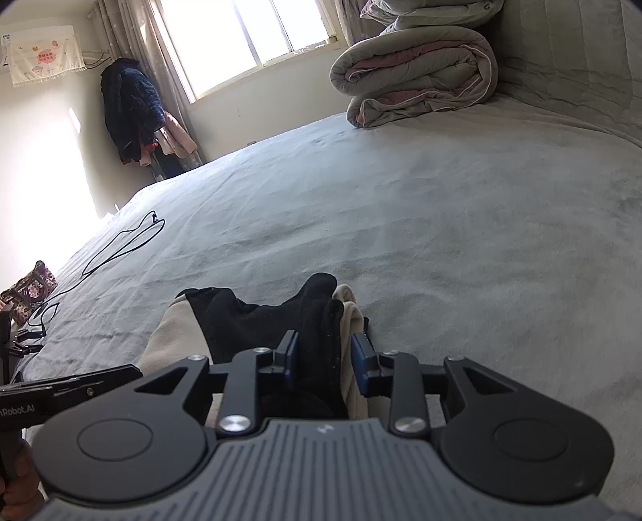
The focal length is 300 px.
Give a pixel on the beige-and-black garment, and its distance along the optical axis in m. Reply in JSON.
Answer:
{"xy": [321, 321], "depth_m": 0.163}

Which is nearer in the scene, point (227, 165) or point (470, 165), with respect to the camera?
point (470, 165)

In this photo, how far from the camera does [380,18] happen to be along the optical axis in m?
0.90

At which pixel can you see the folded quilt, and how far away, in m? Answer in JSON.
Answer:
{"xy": [417, 76], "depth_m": 0.702}

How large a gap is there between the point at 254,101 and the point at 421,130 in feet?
6.66

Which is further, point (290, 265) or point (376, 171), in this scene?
point (376, 171)

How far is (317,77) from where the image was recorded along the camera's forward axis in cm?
200.4

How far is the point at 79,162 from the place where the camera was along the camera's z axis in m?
1.63

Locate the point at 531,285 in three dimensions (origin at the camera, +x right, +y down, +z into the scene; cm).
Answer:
(16.2, 1.5, 19.1)

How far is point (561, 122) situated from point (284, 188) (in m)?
0.57

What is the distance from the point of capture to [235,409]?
64 millimetres

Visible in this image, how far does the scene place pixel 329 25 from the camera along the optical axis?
5.750ft

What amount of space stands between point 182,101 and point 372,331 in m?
2.75

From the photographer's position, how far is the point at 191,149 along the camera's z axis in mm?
2240

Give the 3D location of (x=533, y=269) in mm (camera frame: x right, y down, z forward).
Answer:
(173, 2, 202)

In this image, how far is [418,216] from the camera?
0.32 metres

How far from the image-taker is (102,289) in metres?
0.53

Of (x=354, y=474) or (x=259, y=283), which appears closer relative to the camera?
(x=354, y=474)

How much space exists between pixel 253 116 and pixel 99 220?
4.966 feet
